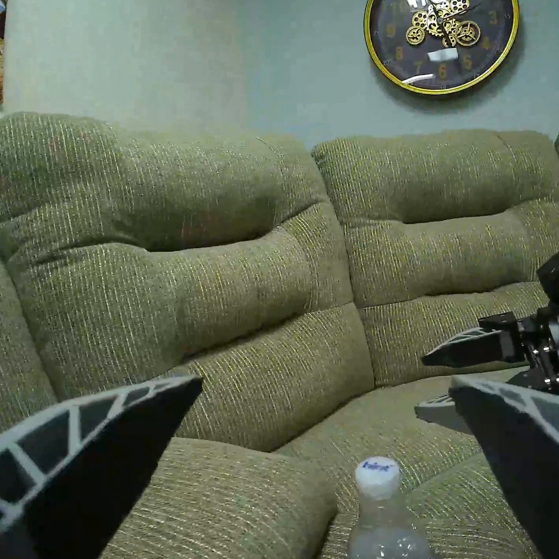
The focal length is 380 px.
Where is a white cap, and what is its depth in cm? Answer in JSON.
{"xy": [378, 473], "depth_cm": 28.2}
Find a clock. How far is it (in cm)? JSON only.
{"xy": [441, 17], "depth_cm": 136.0}
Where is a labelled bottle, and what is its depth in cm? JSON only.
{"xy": [389, 552], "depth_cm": 27.7}
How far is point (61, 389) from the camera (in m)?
0.541
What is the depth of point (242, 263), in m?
0.749
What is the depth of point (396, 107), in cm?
150.8
